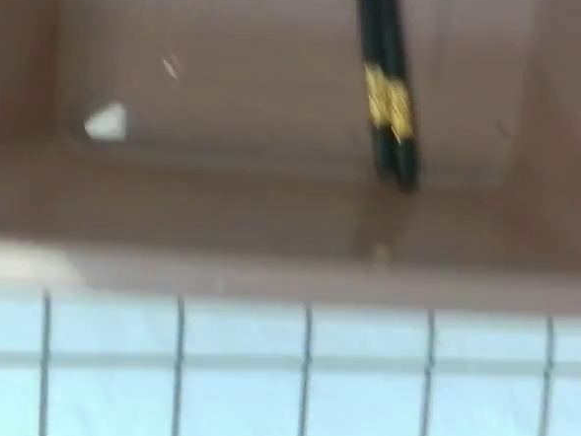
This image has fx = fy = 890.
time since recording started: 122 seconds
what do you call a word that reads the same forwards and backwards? a palindrome
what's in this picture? a blurry view of a brownish-pink tray holding two thin dark sticks with gold bands and a small white piece, next to a white surface with a grid of lines.
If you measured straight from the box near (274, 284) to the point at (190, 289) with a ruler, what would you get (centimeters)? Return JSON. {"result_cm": 2.3}
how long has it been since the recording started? it's been 122 seconds since the recording started.
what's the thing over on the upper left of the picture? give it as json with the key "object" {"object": "small white piece"}
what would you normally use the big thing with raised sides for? holding or storing things
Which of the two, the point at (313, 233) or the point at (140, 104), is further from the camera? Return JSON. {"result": "point at (140, 104)"}
